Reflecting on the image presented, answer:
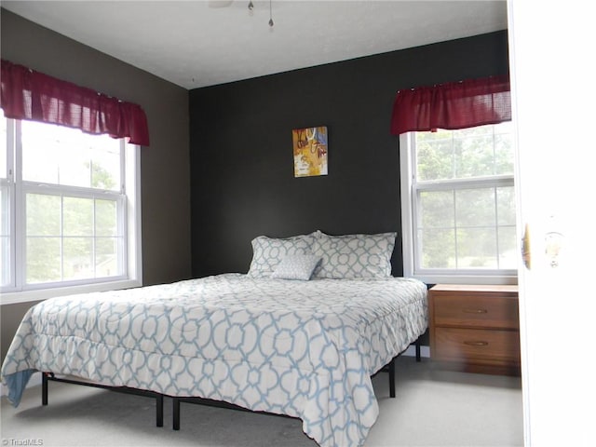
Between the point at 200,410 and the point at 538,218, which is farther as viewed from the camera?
the point at 200,410

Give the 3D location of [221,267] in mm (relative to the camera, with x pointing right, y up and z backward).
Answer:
(-827, -476, -5078)

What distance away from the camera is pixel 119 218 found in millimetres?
4406

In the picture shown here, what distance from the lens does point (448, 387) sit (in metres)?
3.18

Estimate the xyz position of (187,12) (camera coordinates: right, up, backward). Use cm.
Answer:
(-81, 156, -348)

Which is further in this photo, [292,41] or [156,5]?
[292,41]

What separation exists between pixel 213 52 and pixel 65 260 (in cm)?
219

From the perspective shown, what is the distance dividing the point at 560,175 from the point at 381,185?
3.89m

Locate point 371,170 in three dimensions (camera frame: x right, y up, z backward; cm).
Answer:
(68, 49, -437)

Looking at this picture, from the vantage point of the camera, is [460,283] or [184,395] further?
[460,283]

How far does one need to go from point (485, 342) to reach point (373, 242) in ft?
3.86

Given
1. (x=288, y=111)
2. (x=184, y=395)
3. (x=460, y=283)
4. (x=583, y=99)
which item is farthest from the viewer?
(x=288, y=111)

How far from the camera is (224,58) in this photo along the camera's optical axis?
4.38 metres

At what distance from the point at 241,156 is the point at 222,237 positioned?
0.89 metres

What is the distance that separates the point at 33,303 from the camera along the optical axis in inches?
137

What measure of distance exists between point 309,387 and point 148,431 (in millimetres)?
1047

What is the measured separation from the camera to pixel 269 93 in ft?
15.9

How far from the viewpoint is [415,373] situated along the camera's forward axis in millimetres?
3537

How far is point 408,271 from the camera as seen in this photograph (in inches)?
164

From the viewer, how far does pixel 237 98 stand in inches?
197

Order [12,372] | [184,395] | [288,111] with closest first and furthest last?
1. [184,395]
2. [12,372]
3. [288,111]

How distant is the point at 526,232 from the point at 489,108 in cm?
370

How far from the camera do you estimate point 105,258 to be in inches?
167
